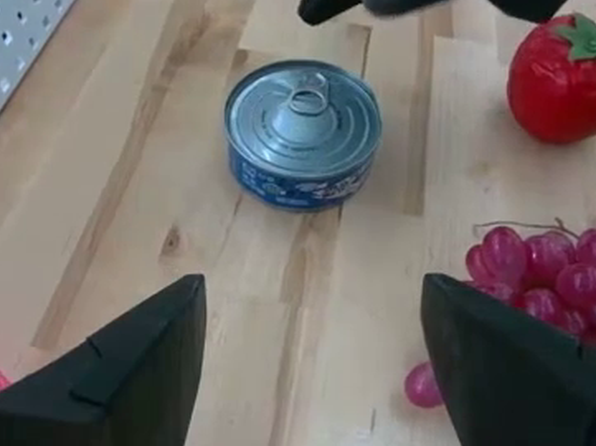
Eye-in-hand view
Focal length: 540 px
What width must the gripper clear to close on the can at [302, 119]? Answer in a sentence.
From the image, the width of the can at [302, 119] is estimated at 7.9 cm.
Quick one: depth of the can at [302, 119]? Answer in a sentence.
The can at [302, 119] sits 27.7 cm from the camera.
